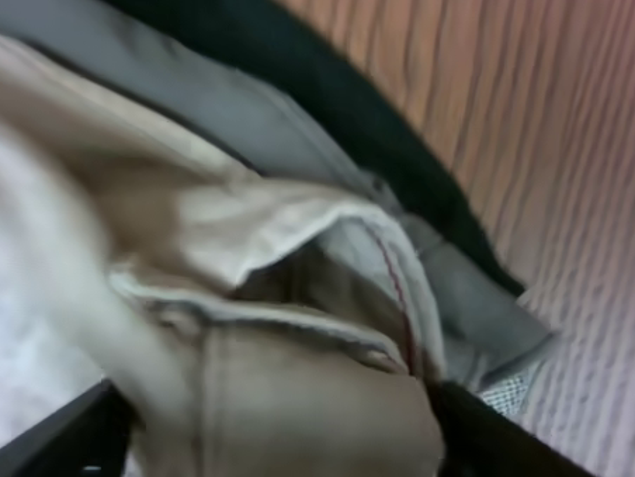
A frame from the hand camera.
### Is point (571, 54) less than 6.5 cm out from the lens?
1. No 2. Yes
1

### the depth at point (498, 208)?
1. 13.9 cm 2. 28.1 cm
1

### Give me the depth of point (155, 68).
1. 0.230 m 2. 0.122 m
2

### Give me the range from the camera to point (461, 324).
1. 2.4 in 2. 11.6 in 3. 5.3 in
3

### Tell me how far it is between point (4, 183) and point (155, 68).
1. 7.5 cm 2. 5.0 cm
2

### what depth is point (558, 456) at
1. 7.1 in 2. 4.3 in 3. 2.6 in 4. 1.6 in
3

